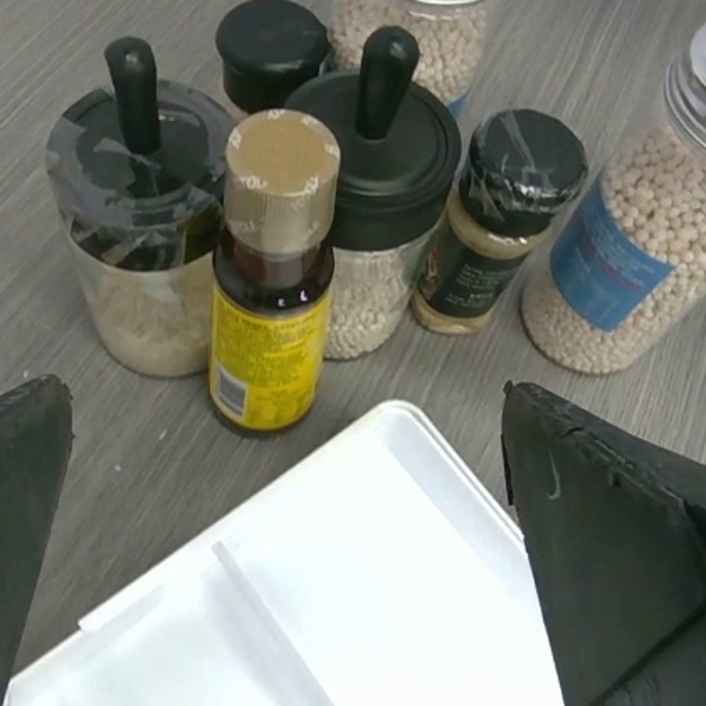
### Can you estimate how wide the tan cap actually is (centimeters)? Tell me briefly.
That'd be about 2.6 cm.

### What size is the tan cap along its longest edge (centimeters)? Tell me briefly.
3.6 cm or so.

### Which one's further back, the tan cap or the black-lidded jar at (x=526, y=168)? Tell me briefly.
It's the black-lidded jar.

